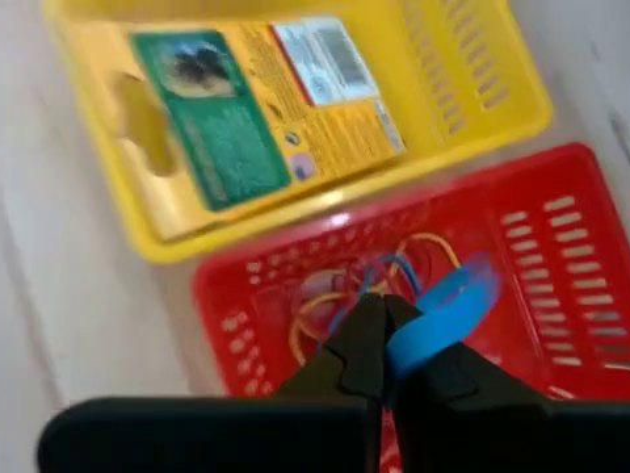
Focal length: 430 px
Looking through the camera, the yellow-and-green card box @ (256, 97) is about 154 mm away.
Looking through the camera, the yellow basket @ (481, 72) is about 175 mm away.
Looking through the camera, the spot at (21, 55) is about 180 mm away.
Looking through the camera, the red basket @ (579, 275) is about 171 mm away.
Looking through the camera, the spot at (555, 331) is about 190 mm away.
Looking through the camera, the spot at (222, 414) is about 35 mm away.
